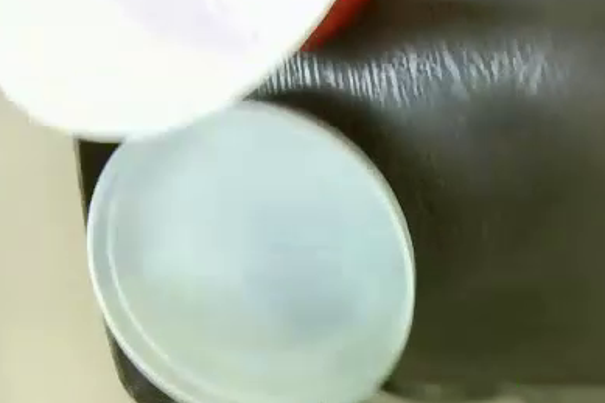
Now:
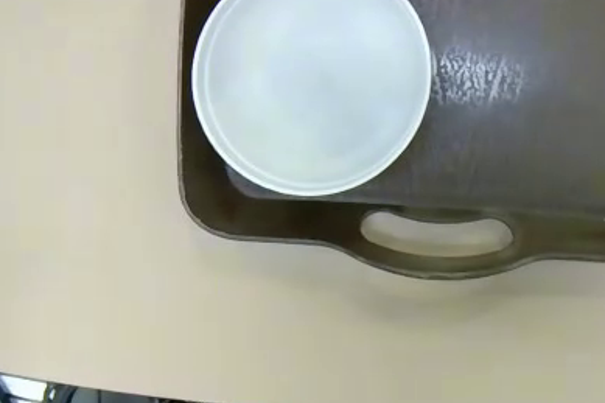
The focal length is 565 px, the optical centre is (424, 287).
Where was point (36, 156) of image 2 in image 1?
out of view
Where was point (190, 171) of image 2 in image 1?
hidden
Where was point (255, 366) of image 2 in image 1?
out of view
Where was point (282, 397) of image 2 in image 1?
out of view
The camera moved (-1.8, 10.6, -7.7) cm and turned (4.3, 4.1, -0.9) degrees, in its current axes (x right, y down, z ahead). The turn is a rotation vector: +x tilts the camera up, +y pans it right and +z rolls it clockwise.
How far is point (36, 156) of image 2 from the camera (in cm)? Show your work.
Same point in image 1: out of view, so can't triangulate
Depth ≈ 30.3 cm
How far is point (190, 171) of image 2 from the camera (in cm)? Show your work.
Same point in image 1: hidden, so can't triangulate
Depth ≈ 28.7 cm
